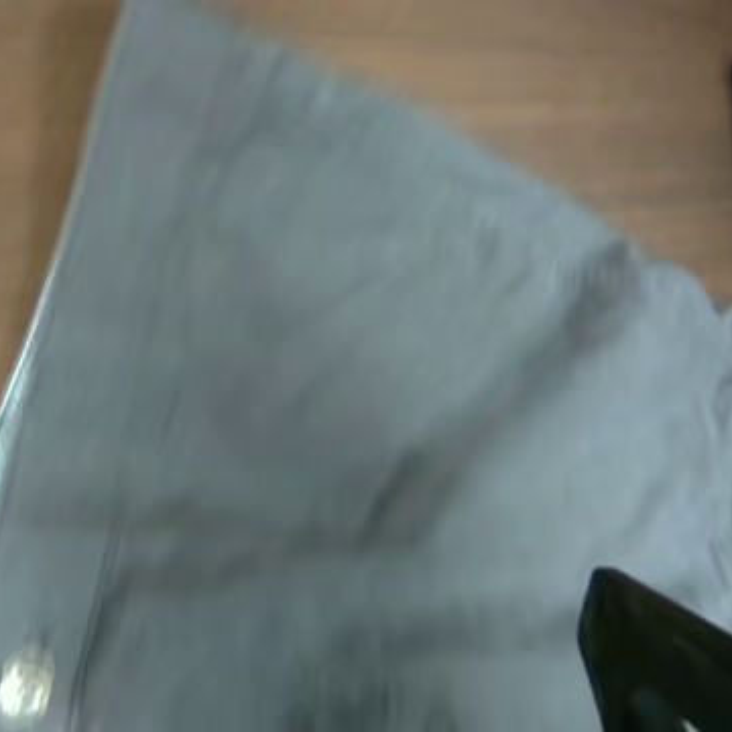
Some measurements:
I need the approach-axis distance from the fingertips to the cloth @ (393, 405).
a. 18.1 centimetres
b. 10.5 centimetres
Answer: a. 18.1 centimetres
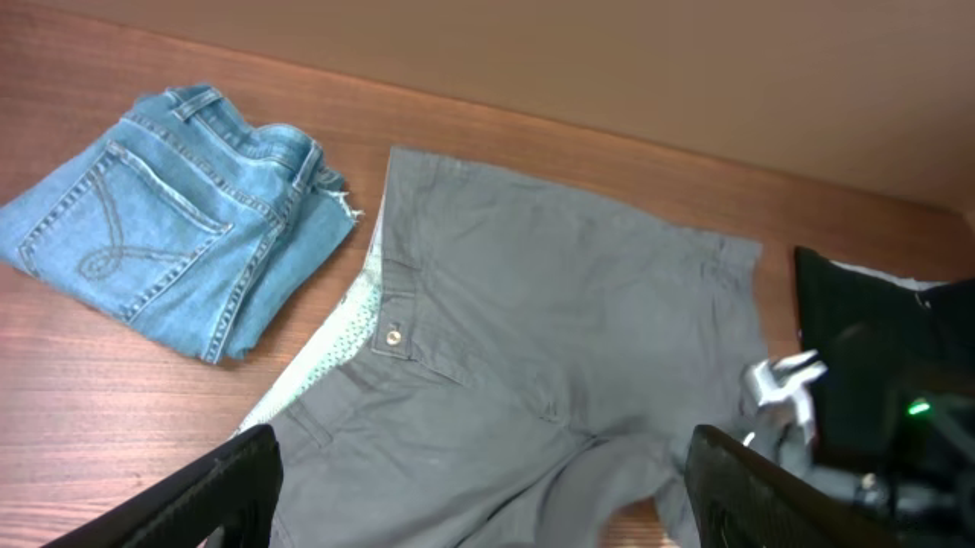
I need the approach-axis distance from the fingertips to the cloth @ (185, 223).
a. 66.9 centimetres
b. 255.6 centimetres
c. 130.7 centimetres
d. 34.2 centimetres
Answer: d. 34.2 centimetres
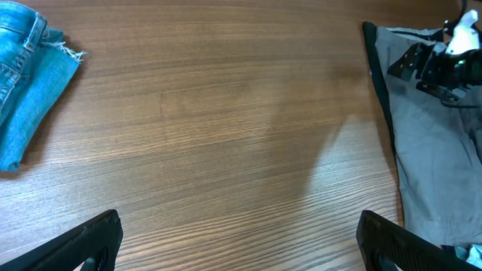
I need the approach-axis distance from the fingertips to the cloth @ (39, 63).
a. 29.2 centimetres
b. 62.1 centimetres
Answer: a. 29.2 centimetres
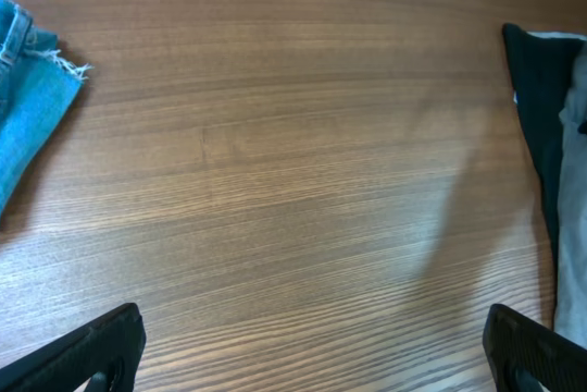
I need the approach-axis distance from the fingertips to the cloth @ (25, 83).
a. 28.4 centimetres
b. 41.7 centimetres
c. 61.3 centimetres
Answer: a. 28.4 centimetres
